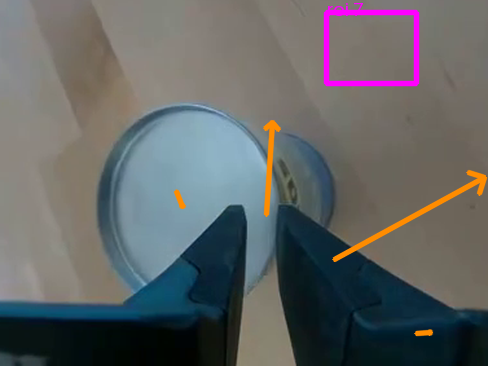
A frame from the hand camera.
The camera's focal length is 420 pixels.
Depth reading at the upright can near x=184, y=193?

5.4 inches

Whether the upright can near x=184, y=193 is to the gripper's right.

no

